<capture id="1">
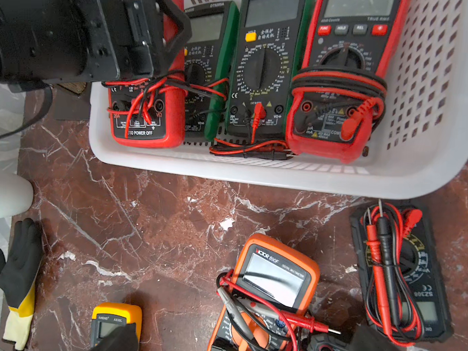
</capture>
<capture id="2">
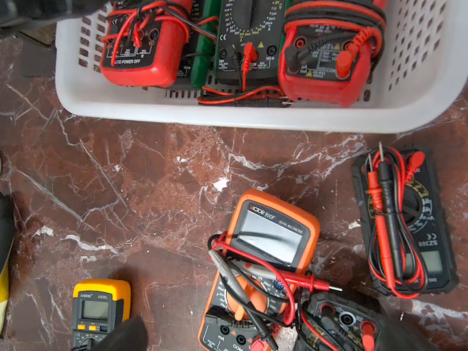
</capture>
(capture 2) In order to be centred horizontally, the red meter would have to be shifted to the left.
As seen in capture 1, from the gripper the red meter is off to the right.
